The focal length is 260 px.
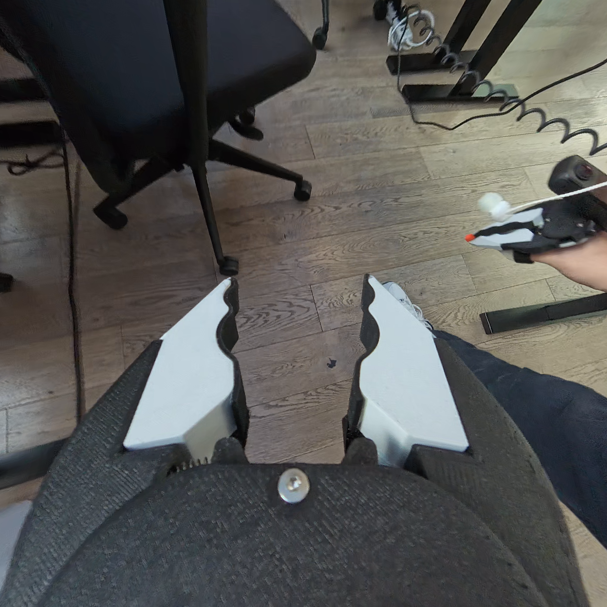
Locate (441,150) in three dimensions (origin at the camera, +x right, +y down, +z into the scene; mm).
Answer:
(585, -654, 1122)

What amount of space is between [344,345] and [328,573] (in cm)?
84.2

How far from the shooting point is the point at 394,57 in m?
1.17

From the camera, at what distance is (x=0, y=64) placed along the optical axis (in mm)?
955

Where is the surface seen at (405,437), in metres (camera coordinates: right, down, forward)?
(0.024, 0.031, 0.062)

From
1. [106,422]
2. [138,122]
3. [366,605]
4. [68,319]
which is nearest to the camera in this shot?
[366,605]

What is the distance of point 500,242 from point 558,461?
12.21 inches

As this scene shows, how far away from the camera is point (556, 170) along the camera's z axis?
327mm

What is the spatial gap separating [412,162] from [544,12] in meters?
1.40

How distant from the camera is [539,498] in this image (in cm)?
5.2

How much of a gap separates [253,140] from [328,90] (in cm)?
42.9

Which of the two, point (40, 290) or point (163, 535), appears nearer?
point (163, 535)

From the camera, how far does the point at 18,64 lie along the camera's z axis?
0.97 m

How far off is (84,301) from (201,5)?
817 mm

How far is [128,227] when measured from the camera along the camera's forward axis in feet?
2.86

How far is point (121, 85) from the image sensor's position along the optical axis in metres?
0.42

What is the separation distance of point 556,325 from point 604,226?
0.87 metres

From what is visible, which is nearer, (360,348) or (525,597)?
(525,597)

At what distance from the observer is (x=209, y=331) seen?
0.09m

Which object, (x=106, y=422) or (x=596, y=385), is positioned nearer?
(x=106, y=422)

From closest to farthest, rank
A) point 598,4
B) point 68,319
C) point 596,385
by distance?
point 68,319 → point 596,385 → point 598,4

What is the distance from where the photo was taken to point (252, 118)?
1.00 metres

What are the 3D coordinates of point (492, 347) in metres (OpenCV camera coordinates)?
(0.661, 0.151, 0.930)
